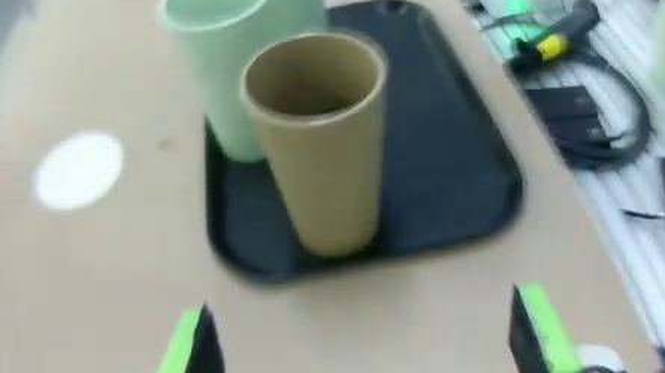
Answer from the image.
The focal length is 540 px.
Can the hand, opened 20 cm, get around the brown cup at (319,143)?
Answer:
Yes
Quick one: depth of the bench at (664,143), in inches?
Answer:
Around 25.0 in
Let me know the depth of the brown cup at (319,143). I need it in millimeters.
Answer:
Around 305 mm
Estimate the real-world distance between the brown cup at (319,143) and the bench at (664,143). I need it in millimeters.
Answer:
Around 557 mm
